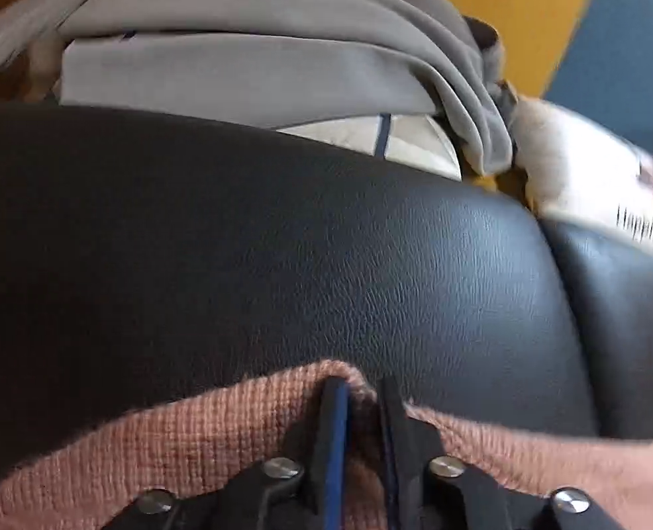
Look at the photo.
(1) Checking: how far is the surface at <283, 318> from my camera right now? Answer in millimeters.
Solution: Approximately 149 mm.
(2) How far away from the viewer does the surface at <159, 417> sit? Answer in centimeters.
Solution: It's about 11.2 cm away.
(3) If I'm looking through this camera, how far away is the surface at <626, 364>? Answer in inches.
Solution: The surface at <626, 364> sits about 7.0 in away.
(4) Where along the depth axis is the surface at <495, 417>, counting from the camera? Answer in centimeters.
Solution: 14.4 cm or so.
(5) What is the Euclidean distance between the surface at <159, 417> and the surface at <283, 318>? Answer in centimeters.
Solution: Straight line: 5.8 cm.
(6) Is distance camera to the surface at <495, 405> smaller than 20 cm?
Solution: yep
